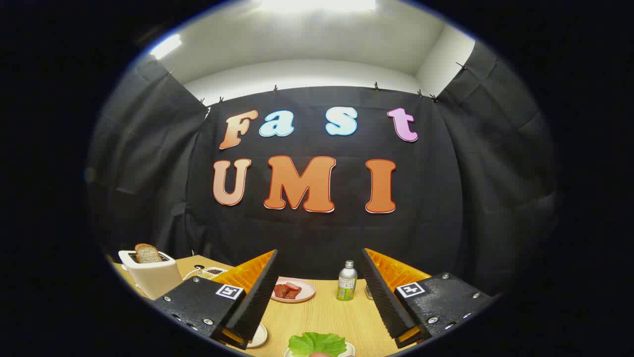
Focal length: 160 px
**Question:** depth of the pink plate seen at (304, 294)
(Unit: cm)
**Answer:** Roughly 44 centimeters.

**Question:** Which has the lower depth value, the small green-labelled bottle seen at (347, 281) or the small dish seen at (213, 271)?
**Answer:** The small green-labelled bottle is nearer.

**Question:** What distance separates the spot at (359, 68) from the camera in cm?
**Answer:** Around 114 centimeters.

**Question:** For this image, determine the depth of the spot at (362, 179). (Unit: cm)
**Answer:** Roughly 76 centimeters from the viewpoint.

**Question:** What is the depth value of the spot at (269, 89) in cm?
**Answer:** Roughly 112 centimeters from the viewpoint.

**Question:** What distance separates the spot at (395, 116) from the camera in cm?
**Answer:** Depth: 84 centimeters.

